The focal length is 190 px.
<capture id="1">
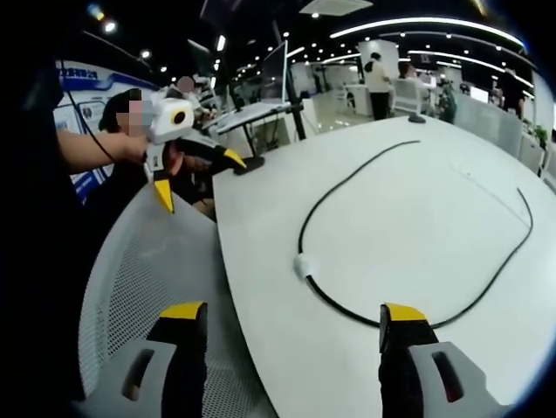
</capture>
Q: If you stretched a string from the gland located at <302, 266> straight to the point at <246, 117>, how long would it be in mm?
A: Around 517 mm.
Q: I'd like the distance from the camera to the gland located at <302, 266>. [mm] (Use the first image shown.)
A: Around 236 mm.
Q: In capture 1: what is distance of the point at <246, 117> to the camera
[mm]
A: Around 557 mm.
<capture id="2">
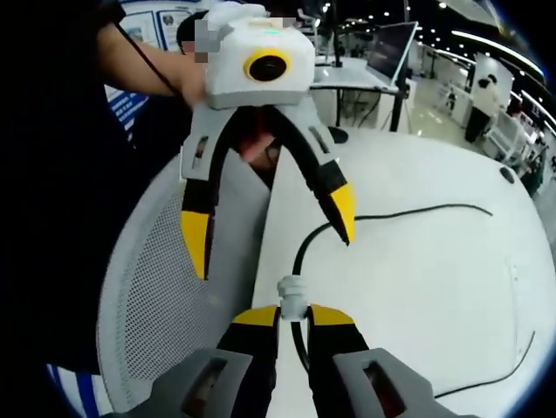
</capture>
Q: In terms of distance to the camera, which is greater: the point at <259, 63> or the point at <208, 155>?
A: The point at <208, 155>.
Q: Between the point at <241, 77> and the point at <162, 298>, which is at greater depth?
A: The point at <162, 298>.
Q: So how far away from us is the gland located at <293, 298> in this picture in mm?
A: Around 111 mm.
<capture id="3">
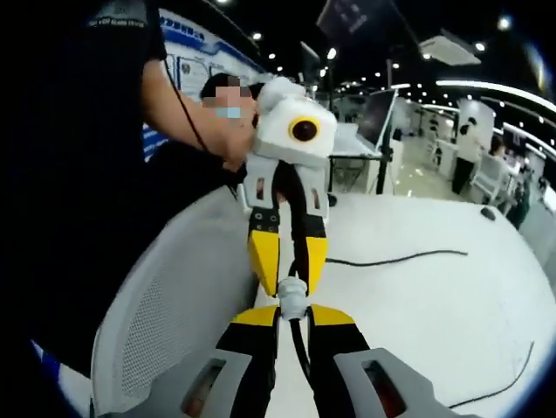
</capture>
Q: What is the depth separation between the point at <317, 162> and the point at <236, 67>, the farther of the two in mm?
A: Around 1994 mm.
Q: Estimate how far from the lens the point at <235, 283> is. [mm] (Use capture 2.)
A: Around 264 mm.
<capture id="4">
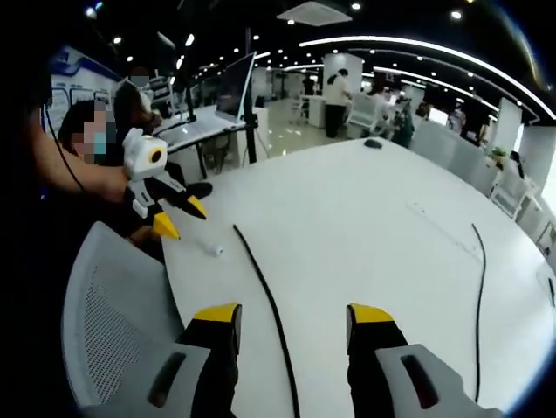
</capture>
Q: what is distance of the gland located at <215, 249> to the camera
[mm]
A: Around 335 mm.
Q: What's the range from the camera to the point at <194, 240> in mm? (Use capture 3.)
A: Around 276 mm.
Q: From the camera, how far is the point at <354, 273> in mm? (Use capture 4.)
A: Around 282 mm.
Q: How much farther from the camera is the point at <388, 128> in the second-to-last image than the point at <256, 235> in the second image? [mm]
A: 240 mm.
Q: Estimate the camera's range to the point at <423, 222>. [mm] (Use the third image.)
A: Around 442 mm.
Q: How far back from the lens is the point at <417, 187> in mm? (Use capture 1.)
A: Around 300 mm.
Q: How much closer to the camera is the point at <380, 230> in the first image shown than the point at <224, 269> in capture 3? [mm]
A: 57 mm.
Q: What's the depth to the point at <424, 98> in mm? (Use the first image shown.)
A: Around 1674 mm.
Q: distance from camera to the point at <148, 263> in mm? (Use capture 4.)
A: Around 272 mm.
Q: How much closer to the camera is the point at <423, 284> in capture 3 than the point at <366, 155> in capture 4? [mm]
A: 441 mm.
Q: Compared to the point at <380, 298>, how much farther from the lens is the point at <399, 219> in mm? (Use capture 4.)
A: Around 145 mm.
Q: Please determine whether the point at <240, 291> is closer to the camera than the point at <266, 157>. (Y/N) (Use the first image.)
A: Y.
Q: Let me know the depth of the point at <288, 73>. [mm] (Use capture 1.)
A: Around 560 mm.
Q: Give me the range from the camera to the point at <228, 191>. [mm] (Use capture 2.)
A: Around 295 mm.
